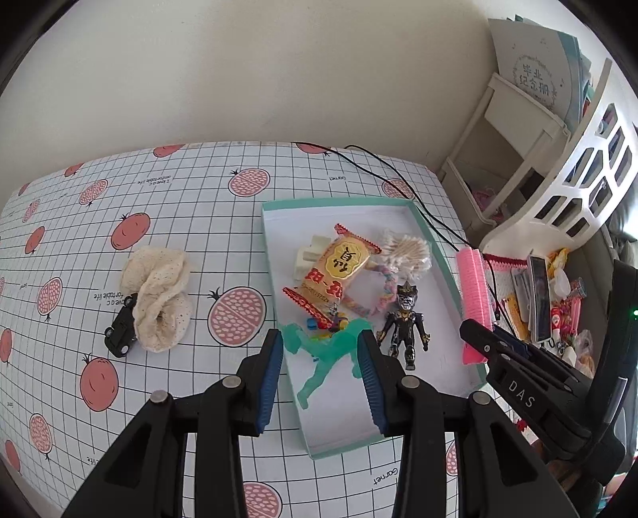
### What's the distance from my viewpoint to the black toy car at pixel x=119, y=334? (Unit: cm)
18.7

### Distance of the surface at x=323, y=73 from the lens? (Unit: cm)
35.5

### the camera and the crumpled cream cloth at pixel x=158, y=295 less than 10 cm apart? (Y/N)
N

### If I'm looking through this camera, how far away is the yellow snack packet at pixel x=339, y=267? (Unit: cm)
23.1

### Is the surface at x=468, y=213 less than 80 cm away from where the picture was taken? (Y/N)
Y

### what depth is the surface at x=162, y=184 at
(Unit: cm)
32.5

